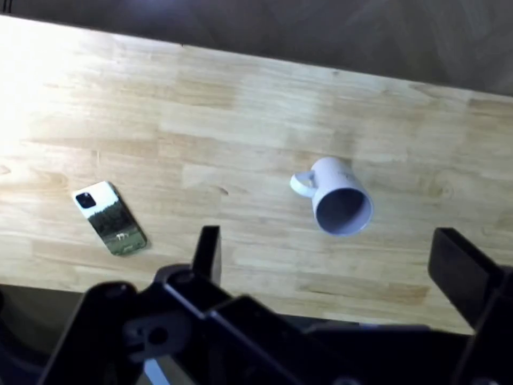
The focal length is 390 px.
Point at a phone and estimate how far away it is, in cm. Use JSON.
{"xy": [110, 217], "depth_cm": 70.7}
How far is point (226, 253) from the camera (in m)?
0.757
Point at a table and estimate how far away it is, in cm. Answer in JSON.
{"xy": [252, 123], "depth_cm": 62.9}
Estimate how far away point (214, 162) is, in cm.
66.4
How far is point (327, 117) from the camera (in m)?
0.626
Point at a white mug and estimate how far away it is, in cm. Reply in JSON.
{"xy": [335, 183], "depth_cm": 56.0}
